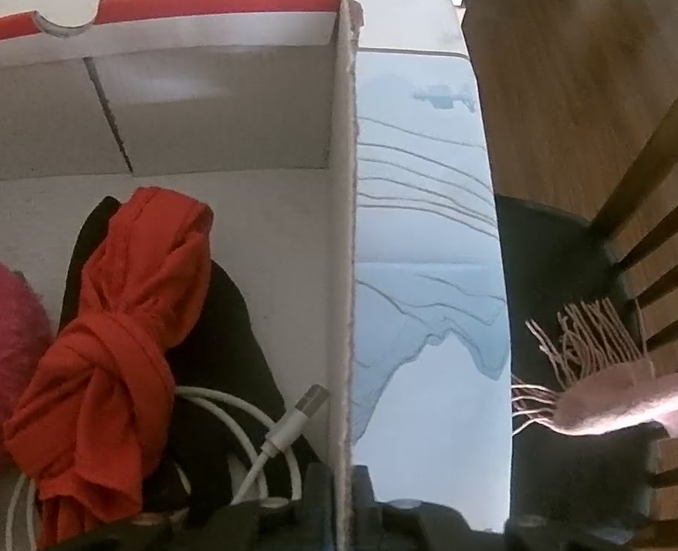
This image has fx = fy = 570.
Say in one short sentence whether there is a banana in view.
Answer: No, there is no banana in view.
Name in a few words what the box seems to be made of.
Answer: Cardboard
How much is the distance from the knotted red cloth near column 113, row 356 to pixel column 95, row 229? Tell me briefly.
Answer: ~93 millimeters
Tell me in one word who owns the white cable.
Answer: Unknown
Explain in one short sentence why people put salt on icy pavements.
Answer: Salt lowers the freezing point of water, which helps the ice melt.
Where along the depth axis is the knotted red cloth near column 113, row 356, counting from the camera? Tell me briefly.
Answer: Looks like 158 millimeters.
